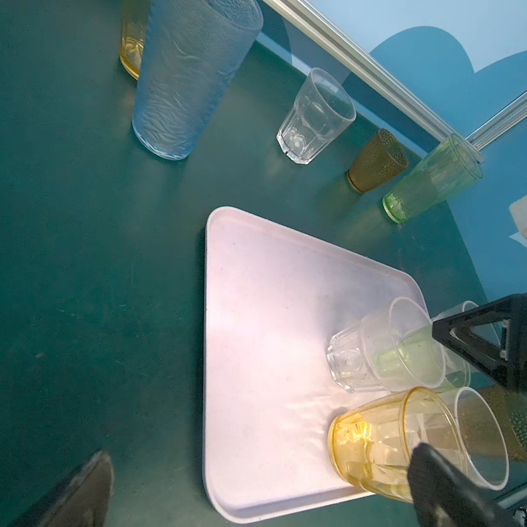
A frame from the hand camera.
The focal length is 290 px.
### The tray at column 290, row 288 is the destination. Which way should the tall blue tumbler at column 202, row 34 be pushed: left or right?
Right

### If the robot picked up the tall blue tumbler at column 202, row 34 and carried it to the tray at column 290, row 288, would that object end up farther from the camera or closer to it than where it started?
Farther

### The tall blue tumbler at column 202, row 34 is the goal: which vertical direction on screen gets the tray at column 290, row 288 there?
Up

